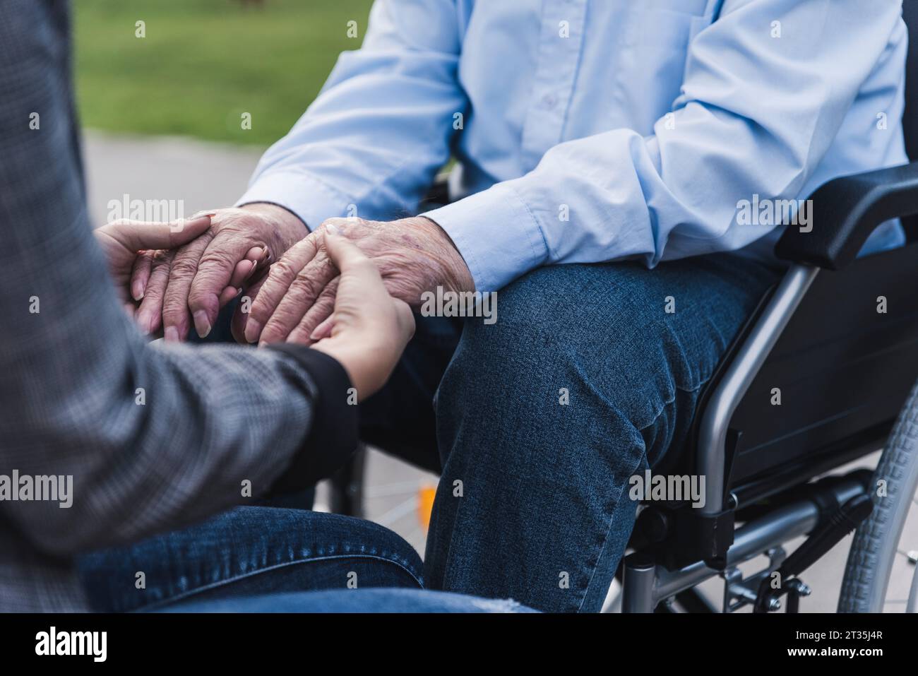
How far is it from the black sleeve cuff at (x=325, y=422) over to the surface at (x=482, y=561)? 0.44 m
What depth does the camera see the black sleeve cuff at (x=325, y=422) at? 1.29 m
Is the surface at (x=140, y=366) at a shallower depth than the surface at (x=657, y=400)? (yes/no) Yes
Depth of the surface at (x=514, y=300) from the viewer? 1.70 m
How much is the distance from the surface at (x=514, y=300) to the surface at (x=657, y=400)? 0.19 m
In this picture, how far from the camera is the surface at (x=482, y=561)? 1.68 m
